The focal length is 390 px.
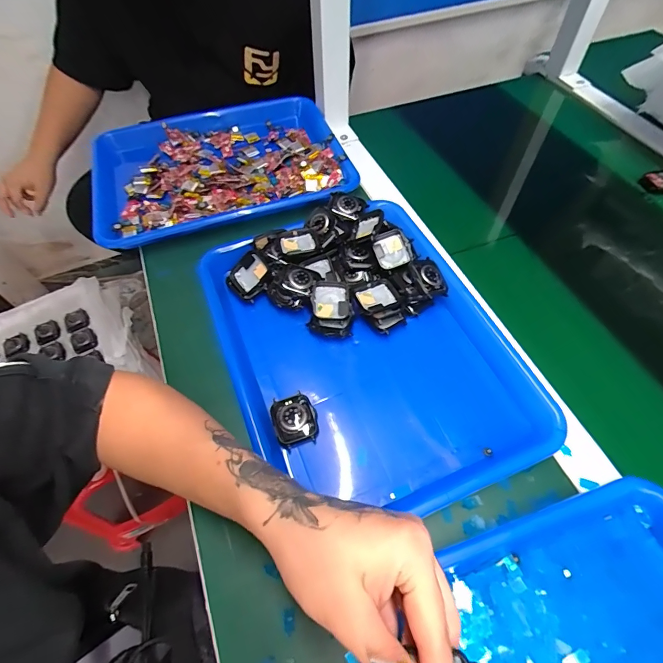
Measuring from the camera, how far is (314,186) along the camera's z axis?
509 mm

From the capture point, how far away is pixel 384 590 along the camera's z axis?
0.641 feet

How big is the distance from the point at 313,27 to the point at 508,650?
2.209ft

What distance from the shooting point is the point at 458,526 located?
0.308 m

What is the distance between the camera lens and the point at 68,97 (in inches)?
34.09

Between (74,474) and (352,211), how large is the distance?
0.374 m

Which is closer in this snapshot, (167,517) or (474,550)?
(474,550)

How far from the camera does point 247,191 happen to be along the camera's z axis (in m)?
0.511

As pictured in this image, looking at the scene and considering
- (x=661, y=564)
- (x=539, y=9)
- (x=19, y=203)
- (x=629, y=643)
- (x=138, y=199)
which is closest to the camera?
(x=629, y=643)

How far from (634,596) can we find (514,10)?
134.8 centimetres

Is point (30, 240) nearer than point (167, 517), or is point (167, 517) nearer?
point (167, 517)

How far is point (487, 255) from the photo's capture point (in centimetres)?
84.4

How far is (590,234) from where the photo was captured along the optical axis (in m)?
0.700

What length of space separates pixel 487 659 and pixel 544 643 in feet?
0.134

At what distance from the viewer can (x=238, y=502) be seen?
0.236 metres

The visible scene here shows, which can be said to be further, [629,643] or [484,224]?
[484,224]

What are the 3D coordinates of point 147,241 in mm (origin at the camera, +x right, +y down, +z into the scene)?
(-217, -107, 457)

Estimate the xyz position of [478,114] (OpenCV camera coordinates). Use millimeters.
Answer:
(275, -405, 724)

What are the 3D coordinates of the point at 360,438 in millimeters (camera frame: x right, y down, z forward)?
(26, 96, 346)

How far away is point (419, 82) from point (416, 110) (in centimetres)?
58.9

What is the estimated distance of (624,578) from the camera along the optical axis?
27.8cm

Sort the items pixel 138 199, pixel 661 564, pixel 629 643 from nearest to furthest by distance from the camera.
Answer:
pixel 629 643
pixel 661 564
pixel 138 199

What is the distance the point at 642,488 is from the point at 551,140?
2.283 ft
